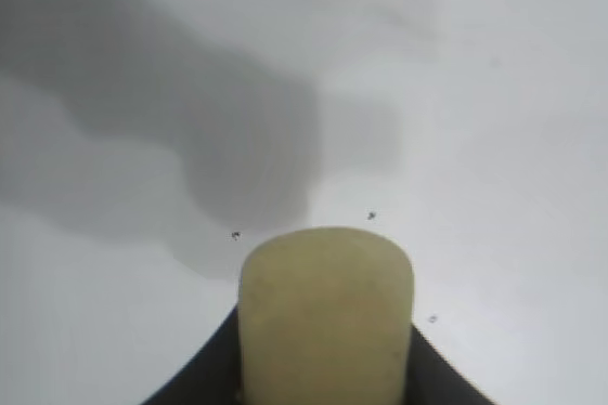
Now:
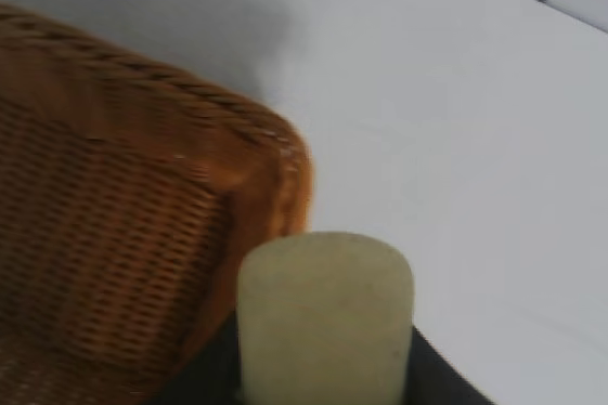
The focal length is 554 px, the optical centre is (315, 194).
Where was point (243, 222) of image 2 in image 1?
out of view
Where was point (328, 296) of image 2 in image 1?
moved
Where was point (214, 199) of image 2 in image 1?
out of view
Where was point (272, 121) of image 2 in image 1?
out of view
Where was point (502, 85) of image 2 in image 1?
out of view
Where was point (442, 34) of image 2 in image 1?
out of view
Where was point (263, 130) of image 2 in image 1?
out of view
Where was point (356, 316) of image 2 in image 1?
moved
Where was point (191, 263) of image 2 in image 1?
out of view
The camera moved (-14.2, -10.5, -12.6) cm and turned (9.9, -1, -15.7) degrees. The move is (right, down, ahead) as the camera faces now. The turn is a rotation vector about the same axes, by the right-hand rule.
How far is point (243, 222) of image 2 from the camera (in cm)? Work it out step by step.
Match in image 1: out of view, so can't triangulate
Depth by eye ~ 29.8 cm
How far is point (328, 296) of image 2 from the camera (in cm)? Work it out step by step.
Match in image 1: it moved, so can't triangulate
Depth by eye ~ 8.4 cm
